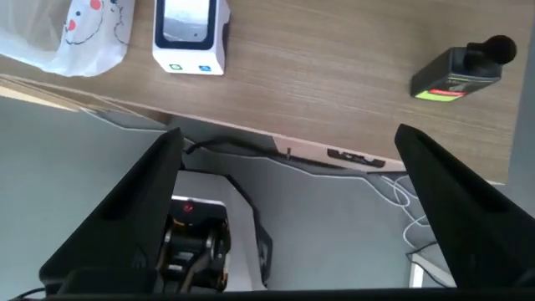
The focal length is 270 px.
Operator: How long is it, the bottle seen at (463, 71)?
Robot: 14.2 cm
